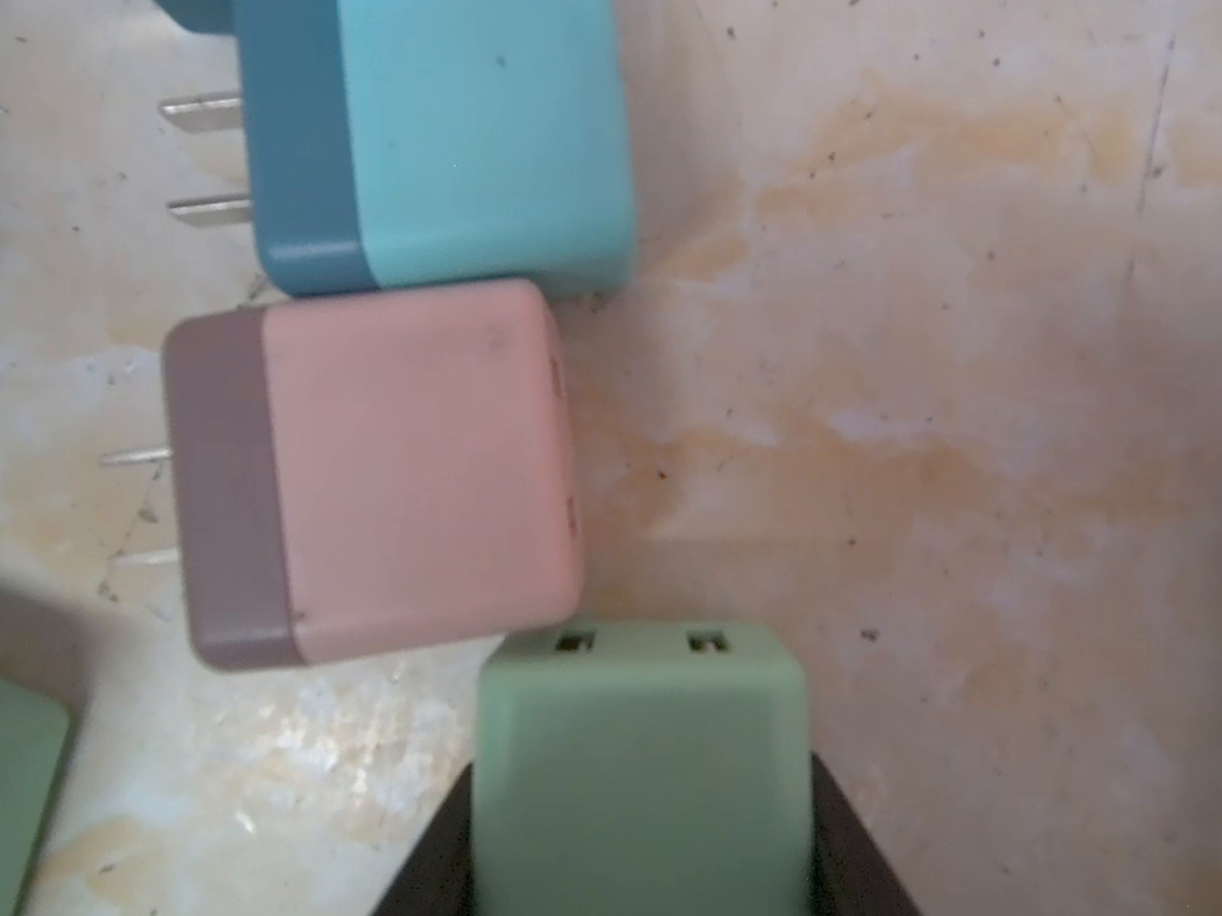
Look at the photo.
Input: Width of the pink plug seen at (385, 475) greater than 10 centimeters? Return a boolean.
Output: false
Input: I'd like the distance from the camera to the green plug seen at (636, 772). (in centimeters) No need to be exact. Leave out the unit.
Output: 7
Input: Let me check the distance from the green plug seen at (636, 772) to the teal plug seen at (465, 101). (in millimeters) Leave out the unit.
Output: 76
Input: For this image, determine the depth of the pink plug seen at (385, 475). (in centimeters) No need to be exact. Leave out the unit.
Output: 8
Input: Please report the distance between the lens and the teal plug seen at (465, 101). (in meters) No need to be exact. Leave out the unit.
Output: 0.08
